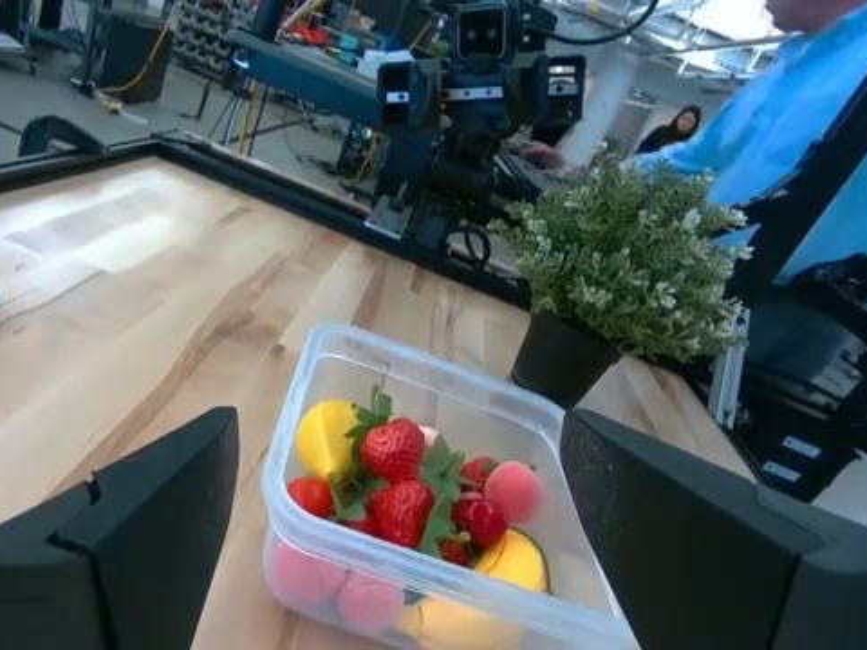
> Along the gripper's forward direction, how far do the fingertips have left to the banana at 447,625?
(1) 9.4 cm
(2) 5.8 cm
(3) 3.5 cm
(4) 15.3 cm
1
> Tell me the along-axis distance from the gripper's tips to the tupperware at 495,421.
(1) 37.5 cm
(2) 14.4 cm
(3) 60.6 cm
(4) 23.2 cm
4
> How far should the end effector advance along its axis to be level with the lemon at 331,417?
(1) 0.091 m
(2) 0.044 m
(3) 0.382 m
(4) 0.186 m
4
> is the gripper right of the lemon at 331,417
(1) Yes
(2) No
1
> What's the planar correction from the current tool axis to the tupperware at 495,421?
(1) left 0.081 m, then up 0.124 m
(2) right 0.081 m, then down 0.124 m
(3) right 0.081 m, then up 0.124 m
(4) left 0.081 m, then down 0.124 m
2
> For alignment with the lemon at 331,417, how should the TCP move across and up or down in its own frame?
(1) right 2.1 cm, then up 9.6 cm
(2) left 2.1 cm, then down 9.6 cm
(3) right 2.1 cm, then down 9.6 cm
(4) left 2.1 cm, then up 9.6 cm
2
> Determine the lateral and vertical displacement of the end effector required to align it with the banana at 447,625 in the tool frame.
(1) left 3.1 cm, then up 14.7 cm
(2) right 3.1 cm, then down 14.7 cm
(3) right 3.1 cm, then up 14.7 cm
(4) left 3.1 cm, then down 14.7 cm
2
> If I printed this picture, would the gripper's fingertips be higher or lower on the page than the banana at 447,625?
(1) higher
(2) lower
1
